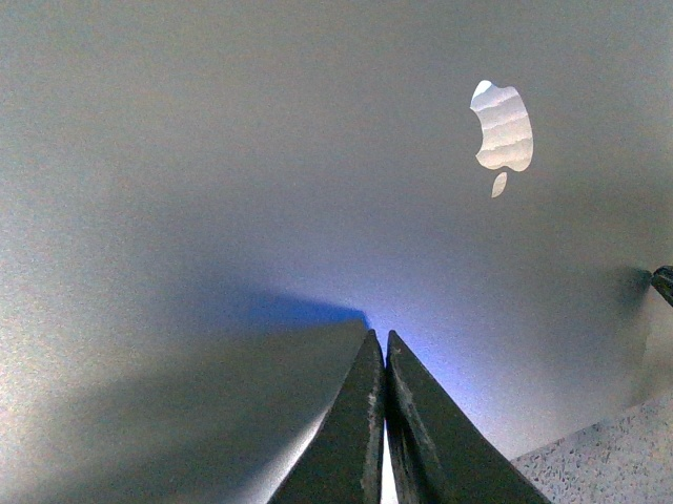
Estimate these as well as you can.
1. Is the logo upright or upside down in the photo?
Upside down
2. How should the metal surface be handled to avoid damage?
Gently, without scratching it
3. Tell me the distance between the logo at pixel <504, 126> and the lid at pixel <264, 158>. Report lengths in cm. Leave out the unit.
8.2
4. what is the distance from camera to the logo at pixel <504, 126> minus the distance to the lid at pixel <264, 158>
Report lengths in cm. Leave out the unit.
4.0
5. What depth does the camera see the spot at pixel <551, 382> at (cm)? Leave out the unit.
15.2
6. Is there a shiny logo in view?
Yes, there is a shiny logo on the grey surface.
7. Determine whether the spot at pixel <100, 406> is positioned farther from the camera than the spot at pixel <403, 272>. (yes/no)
No
